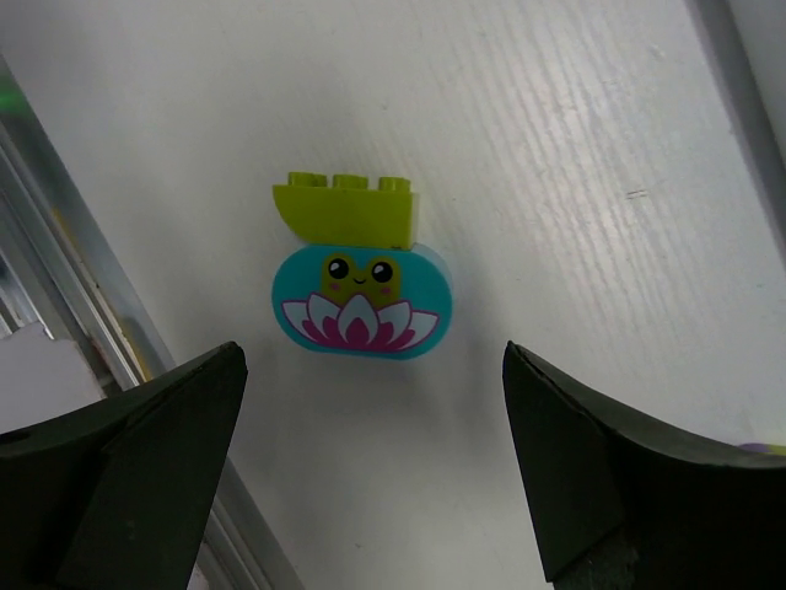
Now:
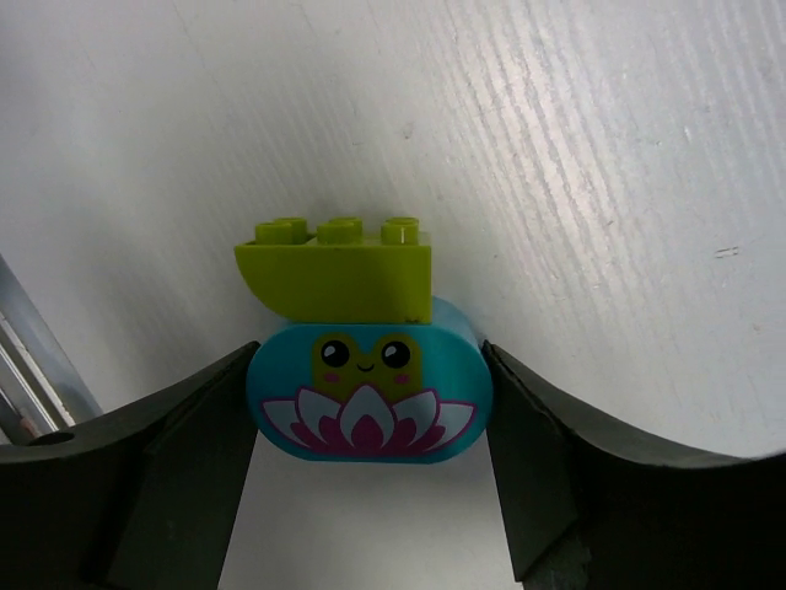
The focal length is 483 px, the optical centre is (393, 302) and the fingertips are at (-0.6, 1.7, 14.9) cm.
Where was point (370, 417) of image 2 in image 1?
[361, 319]
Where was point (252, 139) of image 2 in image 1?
[271, 112]
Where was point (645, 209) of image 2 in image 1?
[569, 161]
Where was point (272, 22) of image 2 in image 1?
[286, 25]
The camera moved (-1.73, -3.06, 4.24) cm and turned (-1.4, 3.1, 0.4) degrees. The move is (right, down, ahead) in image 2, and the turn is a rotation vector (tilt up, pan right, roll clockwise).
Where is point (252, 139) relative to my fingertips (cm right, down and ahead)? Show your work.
In image 1: (271, 112)
Lens distortion: small
Corrected for the turn = (271, 112) rotated by (1.4, -3.1, -0.4) degrees = (240, 96)
Parallax in y = 96 - 139 = -43 px
Pixels from centre = 96 - 302 = -206 px
Depth = (focal length * move down - pixels from centre * move ahead) / parallax = (483 * (-3.06) - (-206) * 4.24) / (-43) = (-1477.98 - (-873.44)) / (-43) = -604.54 / (-43) = 14.1 cm
Right of the camera = (x - centre x) * depth / focal length = (252 - 393) * 14.1 / 483 = -4.1 cm
Down from the camera = (y - centre y) * depth / focal length = (139 - 302) * 14.1 / 483 = -4.8 cm
From the fingertips = (right, down, depth) - fingertips = (-4.1, -4.8, 14.1) - (-0.6, 1.7, 14.9) = (-3.5, -6.5, -0.8) cm
Between the fingers? no
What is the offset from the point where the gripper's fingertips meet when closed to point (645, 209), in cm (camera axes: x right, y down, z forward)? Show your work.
In image 1: (569, 161)
Lens distortion: small
Corrected for the turn = (569, 161) rotated by (1.4, -3.1, -0.4) degrees = (540, 150)
Parallax in x = 540 - 645 = -105 px
Pixels from centre = 540 - 393 = 147 px
Depth = (focal length * move right - pixels from centre * move ahead) / parallax = (483 * (-1.73) - 147 * 4.24) / (-105) = (-835.59 - 623.28) / (-105) = -1458.87 / (-105) = 13.9 cm
Right of the camera = (x - centre x) * depth / focal length = (645 - 393) * 13.9 / 483 = 7.3 cm
Down from the camera = (y - centre y) * depth / focal length = (209 - 302) * 13.9 / 483 = -2.7 cm
From the fingertips = (right, down, depth) - fingertips = (7.3, -2.7, 13.9) - (-0.6, 1.7, 14.9) = (7.9, -4.4, -1.0) cm
Between the fingers? no
